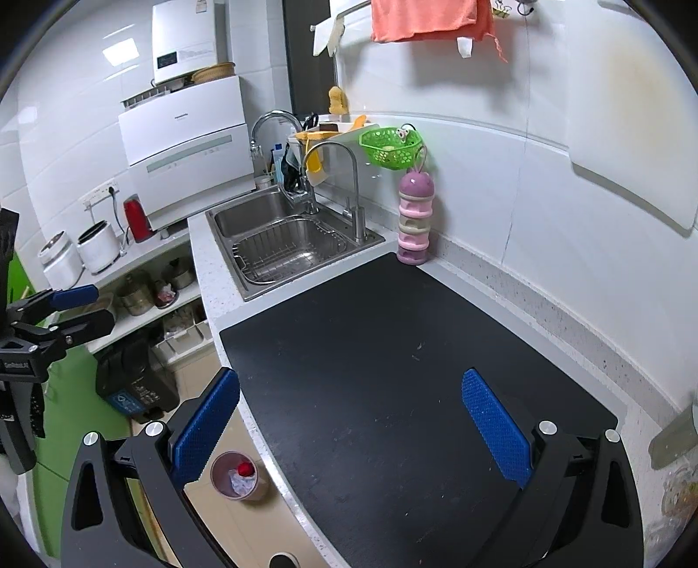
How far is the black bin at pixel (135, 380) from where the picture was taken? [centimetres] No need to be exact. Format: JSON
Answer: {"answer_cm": 95}
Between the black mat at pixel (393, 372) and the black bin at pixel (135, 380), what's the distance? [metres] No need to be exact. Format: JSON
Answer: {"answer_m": 1.28}
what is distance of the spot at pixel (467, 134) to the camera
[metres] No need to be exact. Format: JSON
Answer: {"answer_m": 0.42}
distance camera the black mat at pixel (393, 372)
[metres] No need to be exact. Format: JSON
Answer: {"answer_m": 0.41}
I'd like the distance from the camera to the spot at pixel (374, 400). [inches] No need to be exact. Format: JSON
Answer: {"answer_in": 15}
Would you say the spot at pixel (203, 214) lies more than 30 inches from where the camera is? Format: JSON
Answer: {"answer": true}
